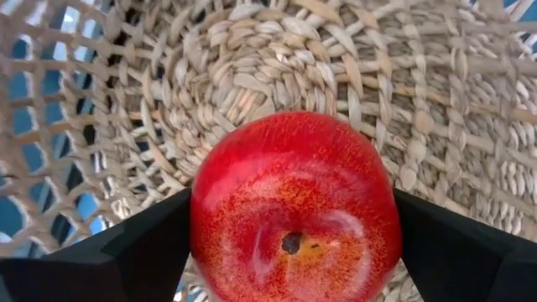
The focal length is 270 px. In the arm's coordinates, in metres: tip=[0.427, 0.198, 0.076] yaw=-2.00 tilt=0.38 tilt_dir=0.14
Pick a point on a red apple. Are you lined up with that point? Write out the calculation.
Red apple: pixel (293, 185)
Spot straight below the gripper: (295, 200)
Error right in the image ≈ 0.004 m
Error up in the image ≈ 0.012 m
Image right, in the arm's axes = (cos(yaw), sin(yaw)) = (cos(-2.00), sin(-2.00)) = (-0.416, -0.909)
Image up, in the arm's axes = (-sin(yaw), cos(yaw)) = (0.909, -0.416)
Move = error right × image right + error up × image up = 0.004 × (-0.416, -0.909) + 0.012 × (0.909, -0.416) = (0.009, -0.009) m
Target = tip + move = (0.427, 0.198) + (0.009, -0.009) = (0.436, 0.189) m
Distance to move = √(0.009² + (-0.009)²) = 0.013 m
Lined up (within 0.02 m)? 0.013 < 0.02, so yes
